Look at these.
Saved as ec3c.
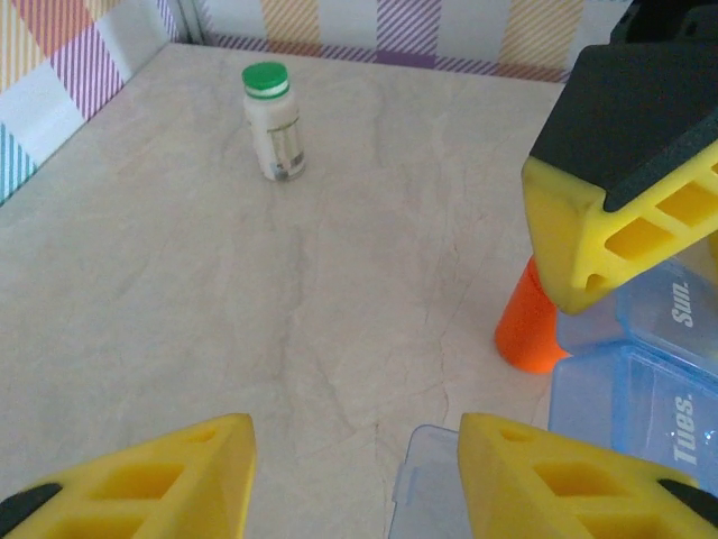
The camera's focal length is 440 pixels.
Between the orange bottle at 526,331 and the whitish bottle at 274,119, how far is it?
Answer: 27.9 cm
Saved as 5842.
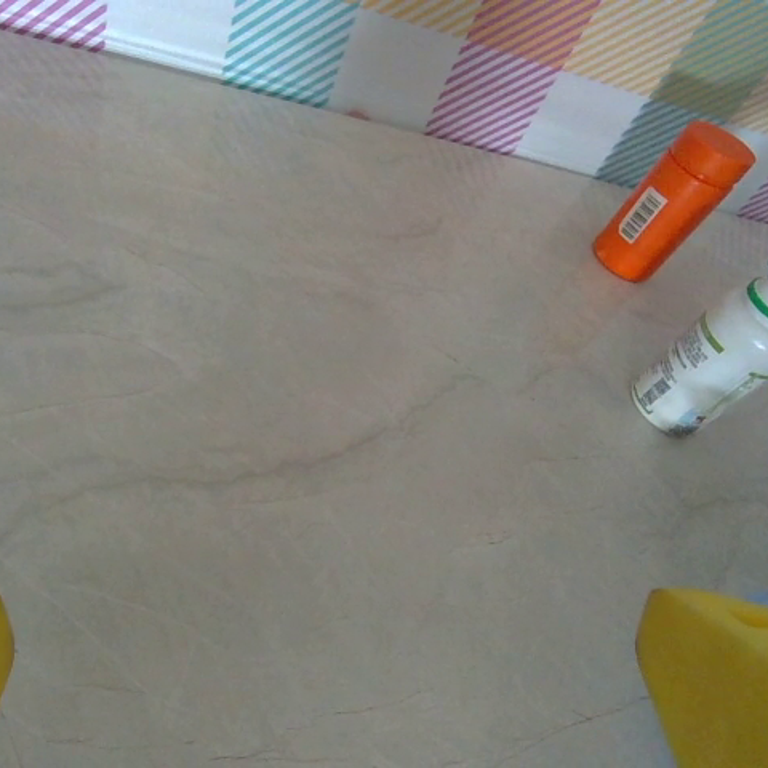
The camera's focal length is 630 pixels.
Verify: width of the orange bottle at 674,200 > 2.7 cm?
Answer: yes
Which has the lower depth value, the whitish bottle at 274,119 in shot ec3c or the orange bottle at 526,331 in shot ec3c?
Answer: the orange bottle
